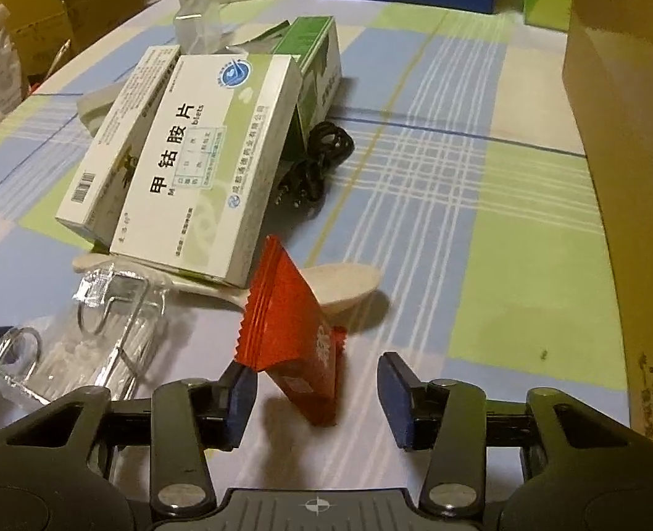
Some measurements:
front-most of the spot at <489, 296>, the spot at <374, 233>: the spot at <489, 296>
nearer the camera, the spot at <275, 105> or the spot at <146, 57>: the spot at <275, 105>
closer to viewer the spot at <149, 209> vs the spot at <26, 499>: the spot at <26, 499>
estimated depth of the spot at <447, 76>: 0.35 m
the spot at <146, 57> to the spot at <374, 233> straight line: 0.18 m
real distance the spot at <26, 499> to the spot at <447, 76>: 0.38 m
